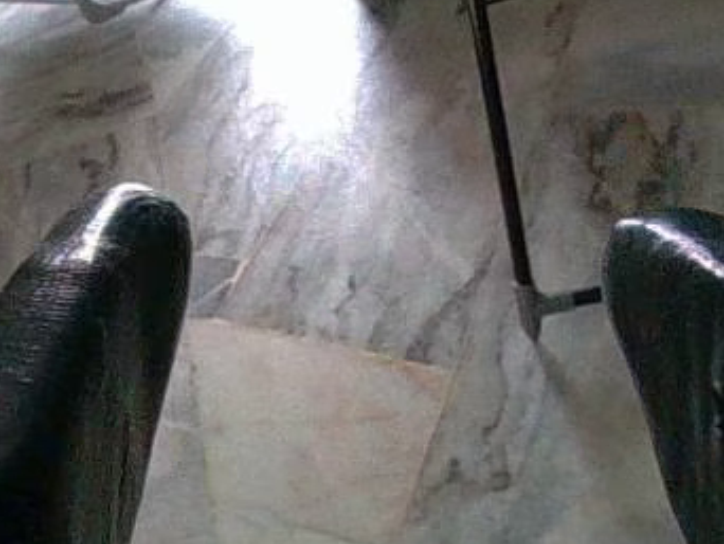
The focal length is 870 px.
The spot at x=329, y=460 is less than 20 inches from camera, true? Answer in JSON. -> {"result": false}
Camera-to-spot at x=223, y=85 range (inches)? Answer in JSON. -> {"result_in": 56.3}
Say how far the spot at x=399, y=216 is from the spot at x=358, y=214. Use inches. Answer in JSON. -> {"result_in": 2.2}
